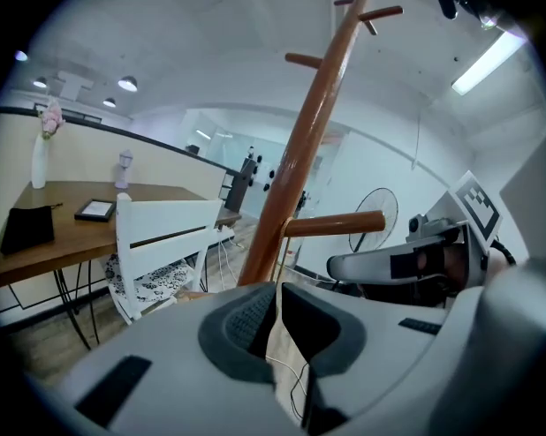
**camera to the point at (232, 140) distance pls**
4.07 m

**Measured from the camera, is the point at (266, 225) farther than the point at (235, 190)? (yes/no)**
No

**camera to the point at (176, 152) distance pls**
0.78 m

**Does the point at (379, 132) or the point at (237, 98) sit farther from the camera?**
The point at (237, 98)

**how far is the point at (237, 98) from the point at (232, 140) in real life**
2.42 m

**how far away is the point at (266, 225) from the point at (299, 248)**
2.07 m

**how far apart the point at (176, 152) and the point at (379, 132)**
2.35 m

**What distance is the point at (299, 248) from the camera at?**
2.09 m

